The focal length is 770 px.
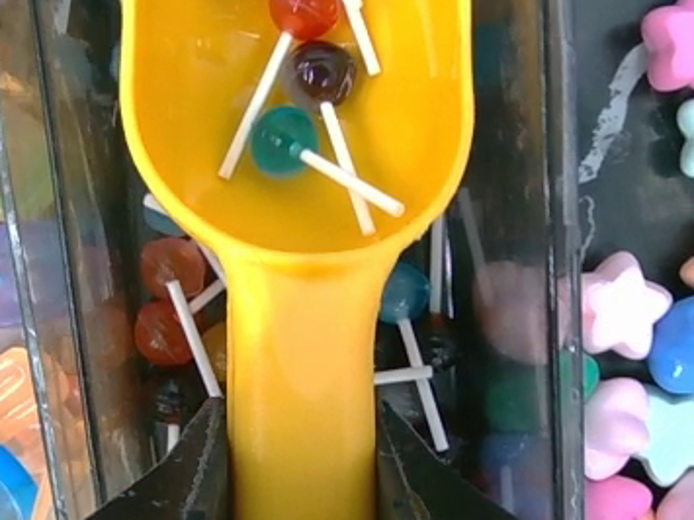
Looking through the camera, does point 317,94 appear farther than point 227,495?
Yes

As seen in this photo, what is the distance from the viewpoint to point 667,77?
17.5 centimetres

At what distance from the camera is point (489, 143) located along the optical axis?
0.512 feet

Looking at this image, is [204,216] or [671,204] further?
[671,204]

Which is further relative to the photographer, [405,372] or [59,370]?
[405,372]

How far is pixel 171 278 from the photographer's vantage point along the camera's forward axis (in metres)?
0.162

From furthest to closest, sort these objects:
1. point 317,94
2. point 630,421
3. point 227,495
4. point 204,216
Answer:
point 630,421 > point 317,94 > point 204,216 > point 227,495

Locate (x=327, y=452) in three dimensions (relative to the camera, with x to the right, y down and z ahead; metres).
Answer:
(-0.003, 0.028, 0.111)

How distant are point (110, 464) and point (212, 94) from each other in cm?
7.1

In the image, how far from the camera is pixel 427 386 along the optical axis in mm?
165

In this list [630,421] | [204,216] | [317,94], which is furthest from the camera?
[630,421]

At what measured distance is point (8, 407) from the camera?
152 millimetres

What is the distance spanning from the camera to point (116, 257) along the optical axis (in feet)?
0.506

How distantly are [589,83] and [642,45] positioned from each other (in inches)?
0.59

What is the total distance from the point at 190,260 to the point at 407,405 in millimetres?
57

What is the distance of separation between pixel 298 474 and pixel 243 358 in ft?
0.063

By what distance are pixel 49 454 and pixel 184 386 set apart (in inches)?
1.99

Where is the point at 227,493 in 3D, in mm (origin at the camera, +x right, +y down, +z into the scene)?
(-16, 32, 102)

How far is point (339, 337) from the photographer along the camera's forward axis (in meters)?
0.114

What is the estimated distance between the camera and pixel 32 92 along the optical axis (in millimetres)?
117

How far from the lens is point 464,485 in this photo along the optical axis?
0.099 metres

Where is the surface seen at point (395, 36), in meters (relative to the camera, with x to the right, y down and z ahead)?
(0.009, -0.042, 0.150)

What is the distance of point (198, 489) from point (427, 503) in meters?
0.029
